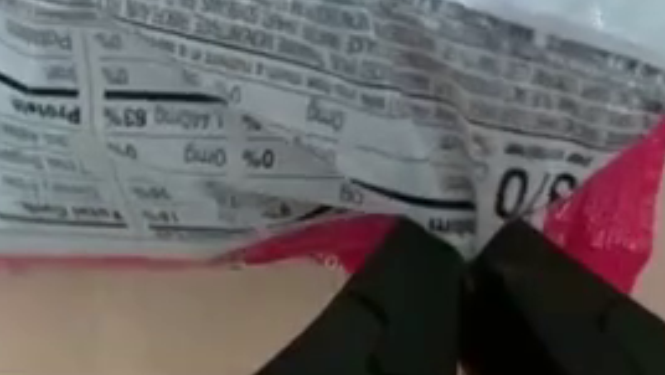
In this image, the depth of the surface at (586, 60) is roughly 8.7 centimeters.
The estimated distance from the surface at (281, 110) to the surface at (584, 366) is 4.5 centimeters.
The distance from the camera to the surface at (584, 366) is 6.2 centimeters.
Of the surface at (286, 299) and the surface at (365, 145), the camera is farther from the surface at (286, 299).
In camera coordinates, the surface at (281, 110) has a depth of 9.3 centimeters.
